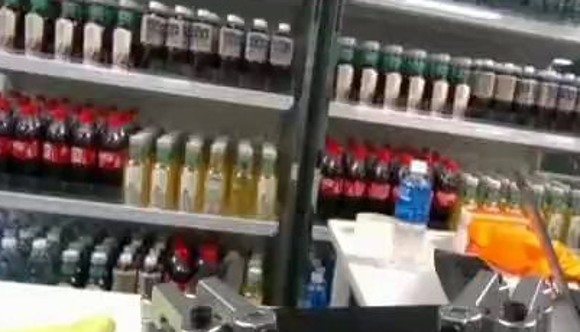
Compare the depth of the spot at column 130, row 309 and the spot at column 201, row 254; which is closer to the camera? The spot at column 130, row 309
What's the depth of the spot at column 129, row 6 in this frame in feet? 4.4 ft
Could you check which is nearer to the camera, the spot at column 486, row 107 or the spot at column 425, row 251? The spot at column 425, row 251
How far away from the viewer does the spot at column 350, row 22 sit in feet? 5.1 ft
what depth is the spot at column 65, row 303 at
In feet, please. 2.0 ft
